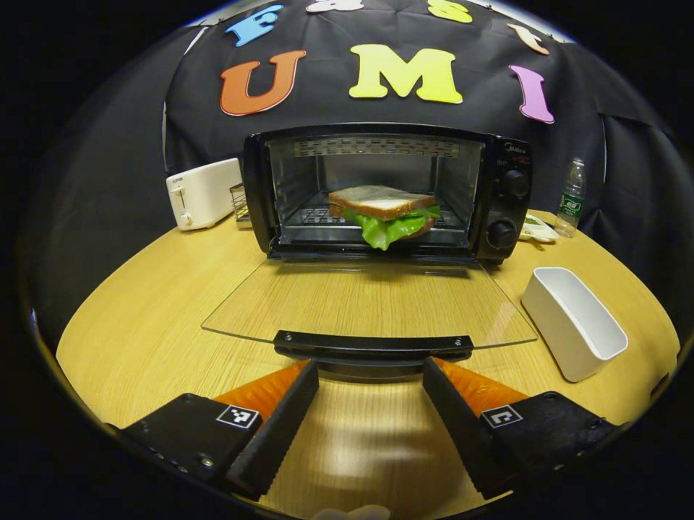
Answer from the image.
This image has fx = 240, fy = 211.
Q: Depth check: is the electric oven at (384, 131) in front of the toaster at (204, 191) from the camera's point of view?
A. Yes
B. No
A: A
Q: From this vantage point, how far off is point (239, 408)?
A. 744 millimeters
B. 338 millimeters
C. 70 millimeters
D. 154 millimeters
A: C
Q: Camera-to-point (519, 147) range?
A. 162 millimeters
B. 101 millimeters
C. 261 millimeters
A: A
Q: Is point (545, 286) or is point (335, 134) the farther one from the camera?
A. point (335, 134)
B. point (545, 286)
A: A
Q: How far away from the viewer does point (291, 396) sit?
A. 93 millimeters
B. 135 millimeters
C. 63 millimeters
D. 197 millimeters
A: A
